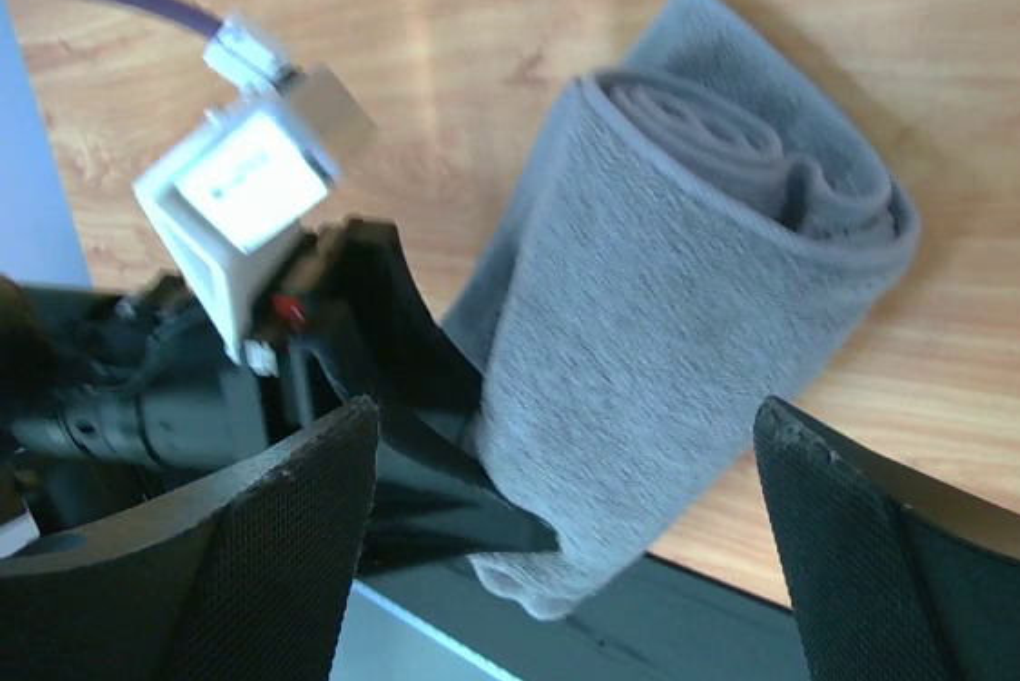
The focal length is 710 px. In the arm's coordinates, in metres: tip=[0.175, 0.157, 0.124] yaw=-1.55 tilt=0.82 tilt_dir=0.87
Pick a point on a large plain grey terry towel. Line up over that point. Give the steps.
Large plain grey terry towel: at (703, 229)
Going straight down, the gripper lands at: (689, 340)
Offset right in the picture ~ 0.004 m
Offset up in the picture ~ 0.030 m
Picture right, in the arm's axes = (cos(yaw), sin(yaw)) = (cos(-1.55), sin(-1.55)) = (0.021, -1.000)
Picture up, in the arm's axes = (-sin(yaw), cos(yaw)) = (1.000, 0.021)
Move = offset right * picture right + offset up * picture up = 0.004 * (0.021, -1.000) + 0.030 * (1.000, 0.021) = (0.030, -0.003) m
Target = tip + move = (0.175, 0.157) + (0.030, -0.003) = (0.205, 0.154) m
Distance to move = sqrt(0.030**2 + (-0.003)**2) = 0.030 m
Lined up already (within 0.02 m)? 0.030 >= 0.02, so no
